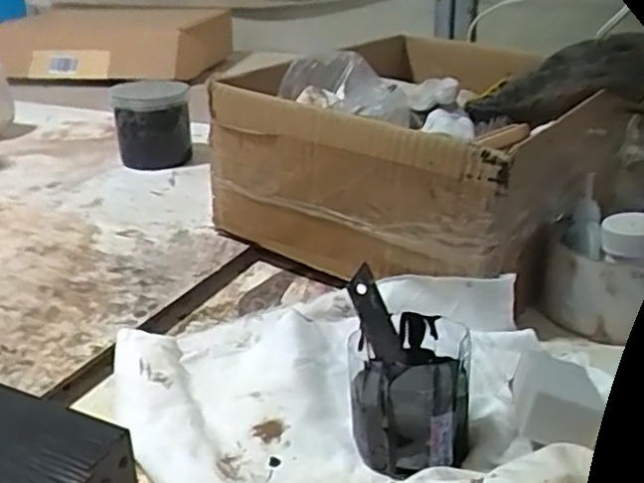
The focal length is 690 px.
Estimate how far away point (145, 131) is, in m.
0.676
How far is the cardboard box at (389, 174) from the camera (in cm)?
57.2
